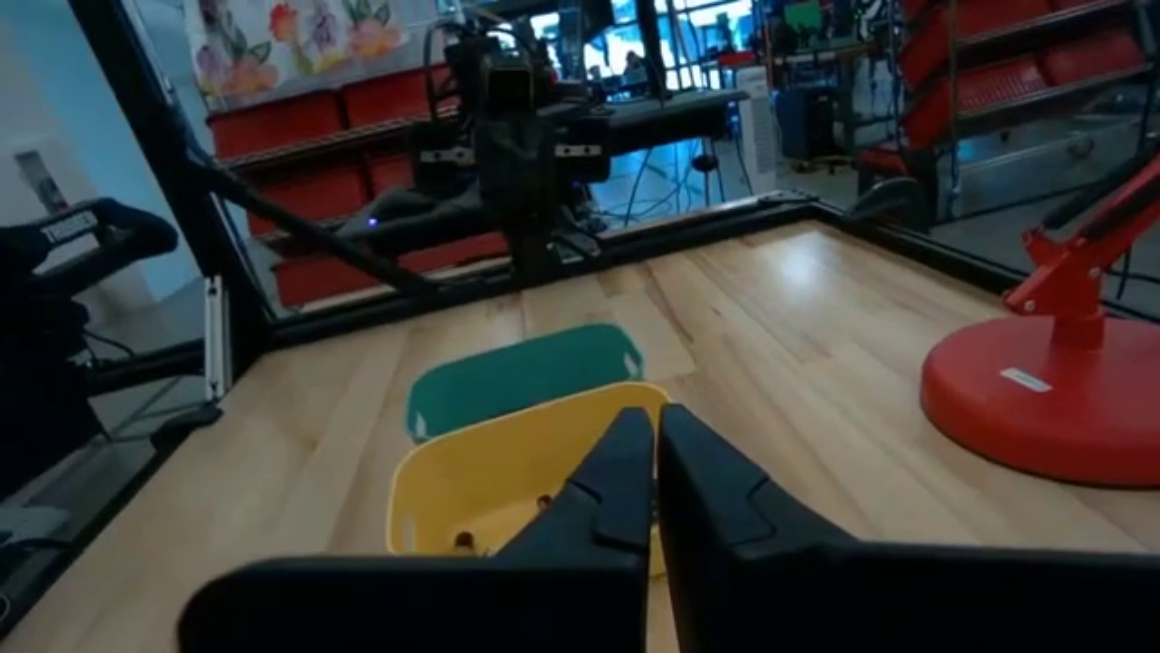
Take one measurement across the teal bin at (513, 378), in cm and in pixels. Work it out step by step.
Actual span ≈ 15.9 cm
Opposite edges: (408, 410), (633, 345)
Span in the image = √((633 - 408)² + (410 - 345)²) = 234 px
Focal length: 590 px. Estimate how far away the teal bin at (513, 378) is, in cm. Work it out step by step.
Distance = focal length × actual span / span in the image = 590 × 15.9 / 234 = 40.1 cm
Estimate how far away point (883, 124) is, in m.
4.104
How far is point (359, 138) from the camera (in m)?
2.361
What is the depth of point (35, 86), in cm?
349.4
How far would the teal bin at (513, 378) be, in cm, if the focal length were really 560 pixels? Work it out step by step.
Distance = focal length × actual span / span in the image = 560 × 15.9 / 234 = 38.1 cm
